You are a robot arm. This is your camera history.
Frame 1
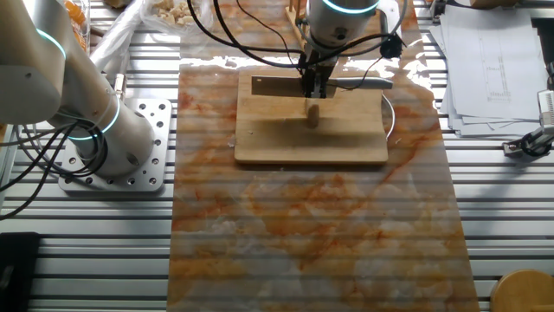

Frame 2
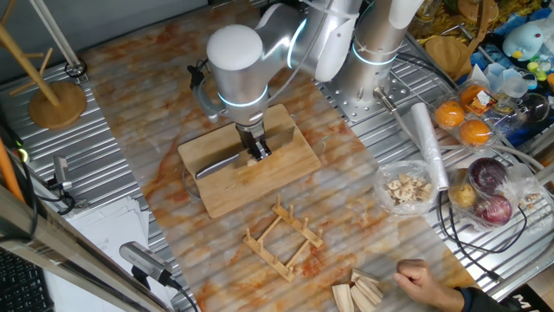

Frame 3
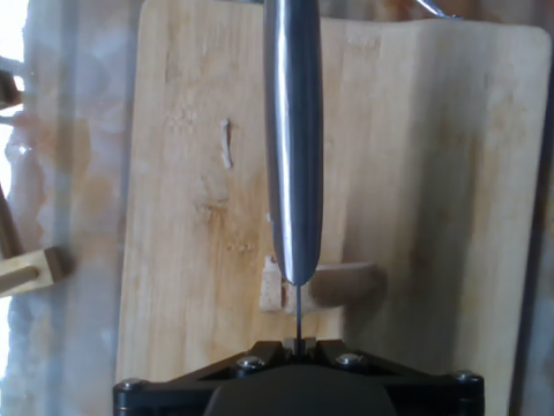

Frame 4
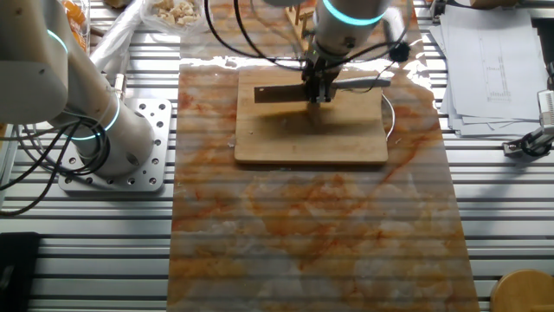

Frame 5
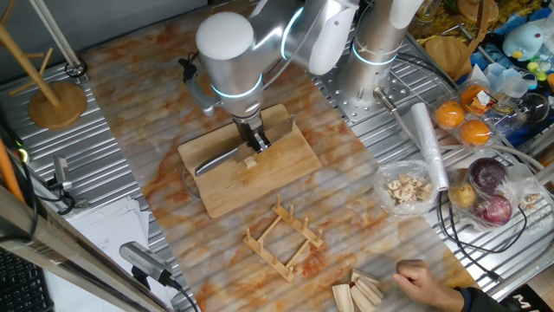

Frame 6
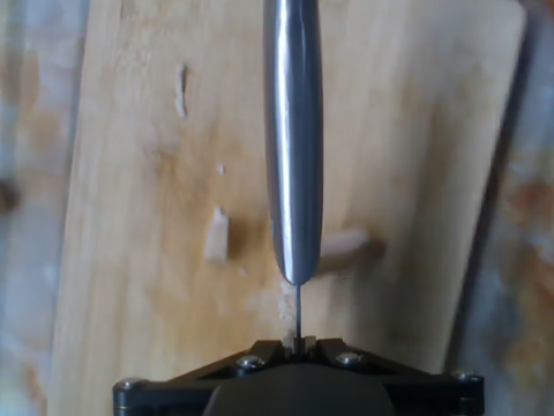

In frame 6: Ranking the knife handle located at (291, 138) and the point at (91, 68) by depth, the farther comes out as the point at (91, 68).
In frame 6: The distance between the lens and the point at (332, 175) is 300 mm.
